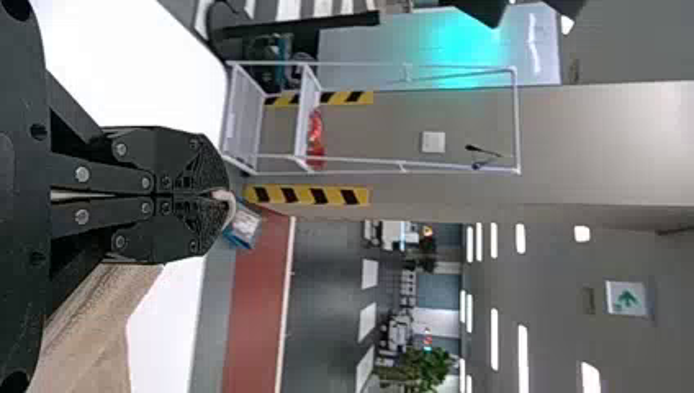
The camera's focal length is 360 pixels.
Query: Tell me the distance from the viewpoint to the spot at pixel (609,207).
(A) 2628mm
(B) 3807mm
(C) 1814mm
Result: C
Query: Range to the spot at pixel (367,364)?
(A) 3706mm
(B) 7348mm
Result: B
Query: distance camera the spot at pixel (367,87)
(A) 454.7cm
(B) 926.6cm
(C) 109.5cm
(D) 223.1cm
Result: D
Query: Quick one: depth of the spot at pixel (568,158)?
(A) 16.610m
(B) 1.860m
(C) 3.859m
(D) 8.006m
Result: B
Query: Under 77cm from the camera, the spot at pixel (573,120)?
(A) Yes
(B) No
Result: B
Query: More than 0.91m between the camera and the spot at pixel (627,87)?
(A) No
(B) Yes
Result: B
